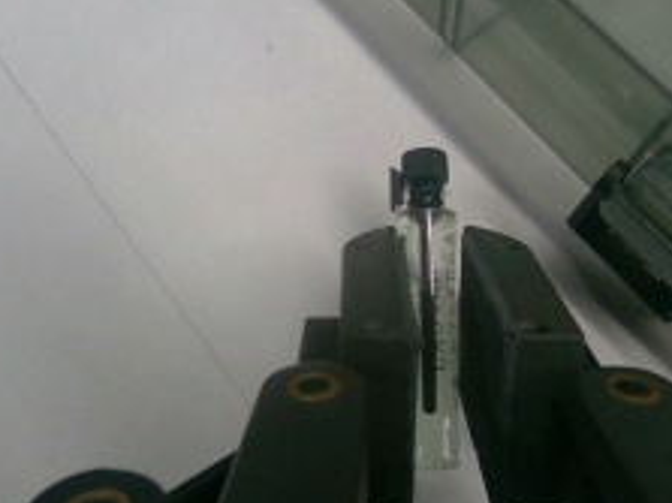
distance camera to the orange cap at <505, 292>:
Orange cap not found.
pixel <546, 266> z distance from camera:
12.8 centimeters.
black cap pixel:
<423, 173>
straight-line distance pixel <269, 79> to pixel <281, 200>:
2.8 centimeters.
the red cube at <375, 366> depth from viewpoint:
Not in this picture.
